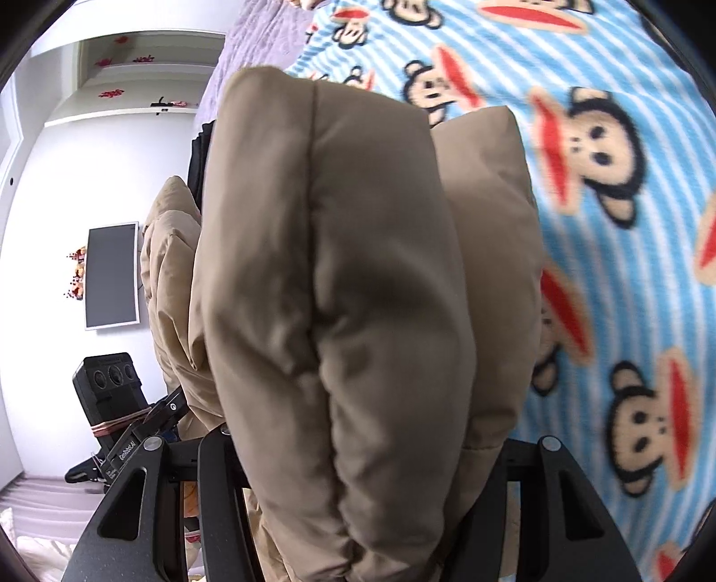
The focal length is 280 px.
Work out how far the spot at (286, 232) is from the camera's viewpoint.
I'd say 0.044 meters.

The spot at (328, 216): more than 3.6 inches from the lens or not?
No

